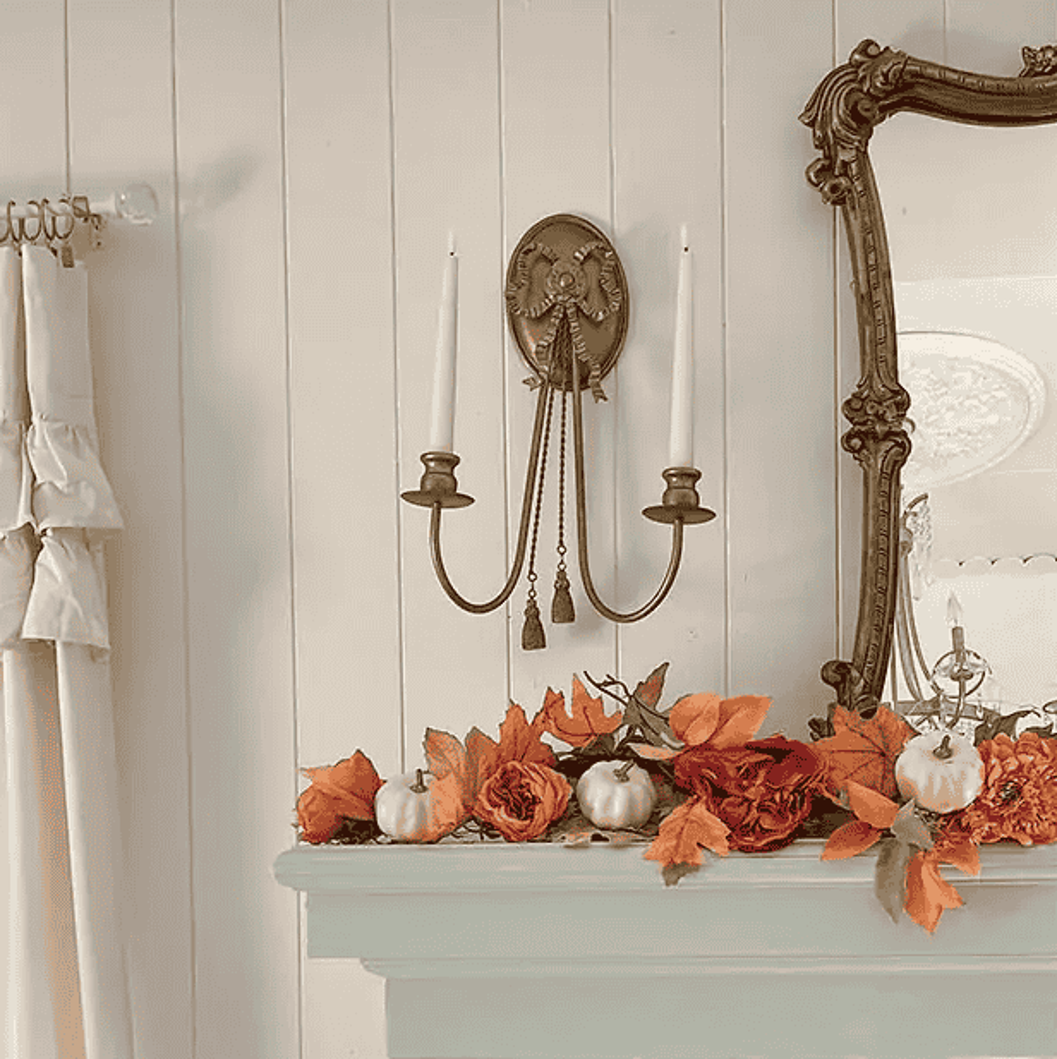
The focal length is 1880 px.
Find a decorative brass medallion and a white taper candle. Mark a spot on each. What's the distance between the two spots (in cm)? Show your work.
Decorative brass medallion: at (570, 296), depth ~ 205.1 cm
White taper candle: at (683, 364), depth ~ 190.4 cm
Gap across the image ~ 14.2 cm
Depth gap = 205.1 - 190.4 = 14.7 cm
Total distance = sqrt(gap across the image**2 + depth gap**2) = sqrt(14.2**2 + 14.7**2) = 20.4 cm
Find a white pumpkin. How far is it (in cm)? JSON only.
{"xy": [939, 771], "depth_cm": 173.6}
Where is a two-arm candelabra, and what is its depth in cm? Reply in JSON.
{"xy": [563, 366], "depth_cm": 205.2}
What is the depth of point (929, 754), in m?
1.751
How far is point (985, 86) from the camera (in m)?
1.998
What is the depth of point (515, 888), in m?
1.777
